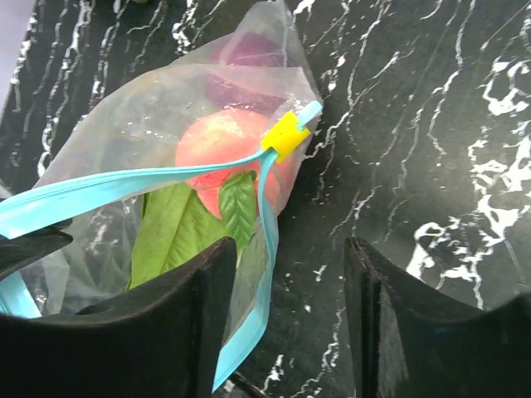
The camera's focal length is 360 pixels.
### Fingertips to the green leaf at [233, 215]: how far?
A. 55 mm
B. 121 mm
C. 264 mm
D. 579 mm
A

